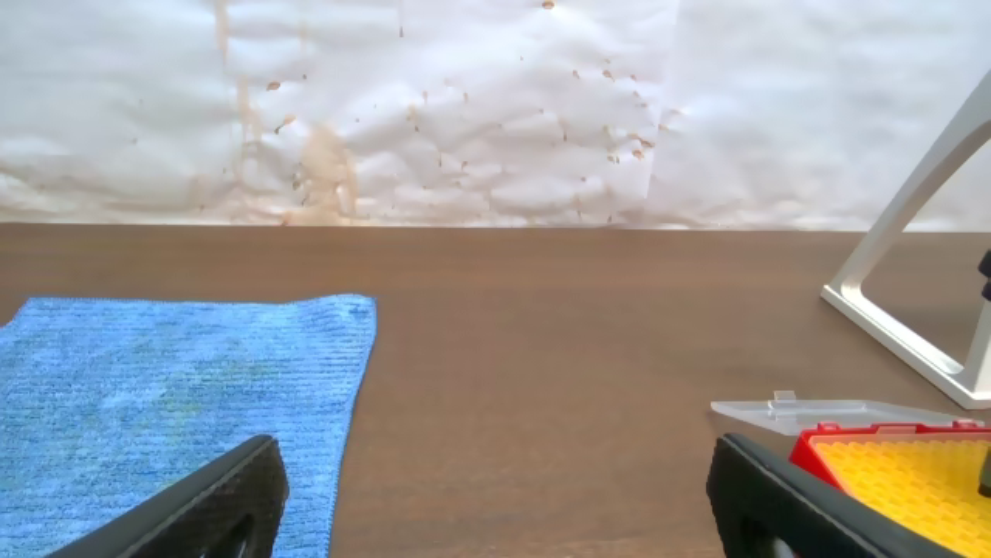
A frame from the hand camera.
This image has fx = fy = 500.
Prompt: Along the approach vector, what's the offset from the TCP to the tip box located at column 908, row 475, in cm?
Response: Close to 11.3 centimetres.

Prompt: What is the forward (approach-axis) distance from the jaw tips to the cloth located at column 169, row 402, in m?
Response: 0.180 metres in the pointing direction.

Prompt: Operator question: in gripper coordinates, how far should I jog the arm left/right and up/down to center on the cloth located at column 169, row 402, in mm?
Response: To center the cloth located at column 169, row 402 on the tool axis, the gripper moves 226 millimetres to the left and 150 millimetres down.

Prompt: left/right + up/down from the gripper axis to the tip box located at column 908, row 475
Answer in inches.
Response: To center the tip box located at column 908, row 475 on the tool axis, the gripper moves 7.7 inches to the right and 4.5 inches down.

